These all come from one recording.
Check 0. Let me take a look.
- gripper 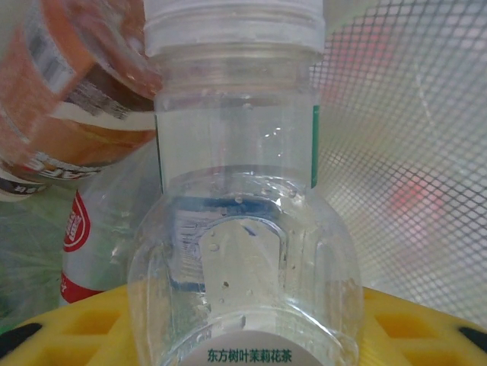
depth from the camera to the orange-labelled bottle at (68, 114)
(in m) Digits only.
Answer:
0.089
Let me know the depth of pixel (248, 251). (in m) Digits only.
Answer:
0.062
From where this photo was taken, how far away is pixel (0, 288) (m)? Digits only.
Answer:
0.191
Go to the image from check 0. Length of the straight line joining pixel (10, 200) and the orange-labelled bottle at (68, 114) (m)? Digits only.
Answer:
0.128
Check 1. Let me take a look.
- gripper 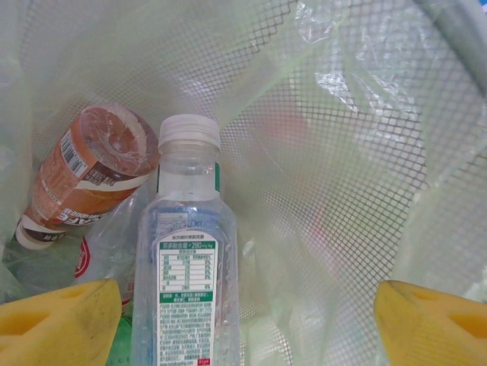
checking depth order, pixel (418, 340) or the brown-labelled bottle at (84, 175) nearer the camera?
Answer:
pixel (418, 340)
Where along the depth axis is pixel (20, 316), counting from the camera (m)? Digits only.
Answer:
0.065
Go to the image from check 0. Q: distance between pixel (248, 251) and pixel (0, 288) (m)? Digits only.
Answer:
0.211
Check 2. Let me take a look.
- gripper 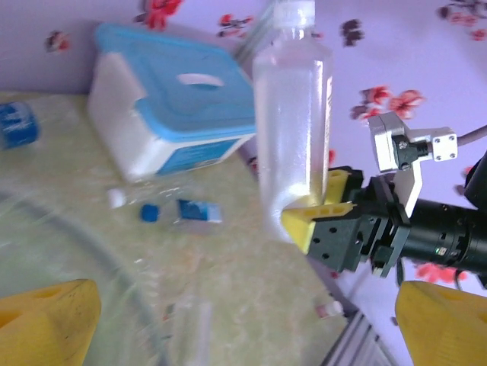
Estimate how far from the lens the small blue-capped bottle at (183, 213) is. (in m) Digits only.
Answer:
0.526
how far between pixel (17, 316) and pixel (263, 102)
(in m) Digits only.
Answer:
0.207
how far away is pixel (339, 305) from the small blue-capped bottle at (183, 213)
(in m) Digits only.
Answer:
0.416
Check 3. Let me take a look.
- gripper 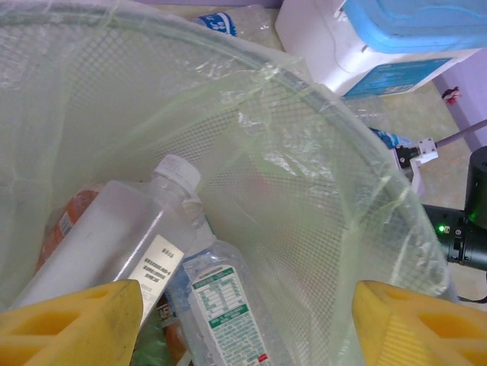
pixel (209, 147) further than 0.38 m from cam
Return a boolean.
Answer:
false
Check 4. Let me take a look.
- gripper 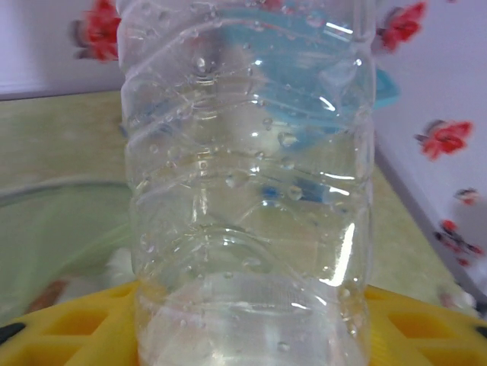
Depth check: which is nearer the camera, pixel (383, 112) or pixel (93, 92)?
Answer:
pixel (93, 92)
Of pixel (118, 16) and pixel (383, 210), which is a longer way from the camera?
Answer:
pixel (383, 210)
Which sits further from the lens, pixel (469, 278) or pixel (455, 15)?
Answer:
pixel (469, 278)
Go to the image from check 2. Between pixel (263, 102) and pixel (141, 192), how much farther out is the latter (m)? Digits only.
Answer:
0.318
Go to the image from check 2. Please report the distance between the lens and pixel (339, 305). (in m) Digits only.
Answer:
0.670
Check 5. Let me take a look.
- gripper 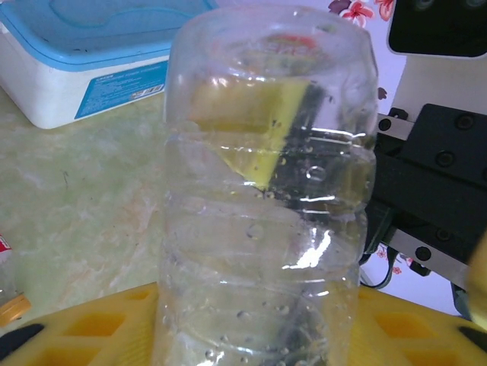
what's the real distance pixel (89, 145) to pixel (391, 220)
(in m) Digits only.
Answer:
0.450
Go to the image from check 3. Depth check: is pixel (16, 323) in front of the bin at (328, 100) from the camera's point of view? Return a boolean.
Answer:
true
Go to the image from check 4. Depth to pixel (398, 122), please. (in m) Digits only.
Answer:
0.752
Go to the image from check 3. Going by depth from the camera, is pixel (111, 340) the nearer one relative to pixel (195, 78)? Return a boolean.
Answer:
true
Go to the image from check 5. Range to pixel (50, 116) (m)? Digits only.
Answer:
0.396
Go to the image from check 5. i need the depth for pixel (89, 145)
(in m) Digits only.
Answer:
0.458
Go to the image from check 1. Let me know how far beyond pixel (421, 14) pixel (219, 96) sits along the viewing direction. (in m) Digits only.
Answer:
0.076
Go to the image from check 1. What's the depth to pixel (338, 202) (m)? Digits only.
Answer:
0.159
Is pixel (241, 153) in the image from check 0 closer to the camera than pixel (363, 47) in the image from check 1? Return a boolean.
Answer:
true
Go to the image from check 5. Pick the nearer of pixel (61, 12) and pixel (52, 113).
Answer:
pixel (61, 12)
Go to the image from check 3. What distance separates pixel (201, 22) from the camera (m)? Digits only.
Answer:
0.428
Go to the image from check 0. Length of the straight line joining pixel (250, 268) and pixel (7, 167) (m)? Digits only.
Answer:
0.134
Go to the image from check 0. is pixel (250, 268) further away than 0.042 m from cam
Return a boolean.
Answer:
true
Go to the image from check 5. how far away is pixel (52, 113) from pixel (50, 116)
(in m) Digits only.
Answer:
0.007
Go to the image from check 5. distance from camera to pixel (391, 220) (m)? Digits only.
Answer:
0.137
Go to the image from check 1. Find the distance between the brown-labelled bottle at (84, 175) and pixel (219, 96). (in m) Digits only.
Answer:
0.091
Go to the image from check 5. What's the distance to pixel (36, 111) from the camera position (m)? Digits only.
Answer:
0.388
